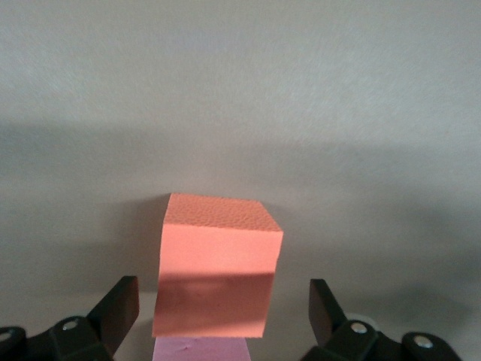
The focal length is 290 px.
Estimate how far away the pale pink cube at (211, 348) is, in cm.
18.2
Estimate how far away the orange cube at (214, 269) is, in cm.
14.1
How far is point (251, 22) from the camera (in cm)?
17.5
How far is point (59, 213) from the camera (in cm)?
18.1
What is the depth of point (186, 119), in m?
0.181
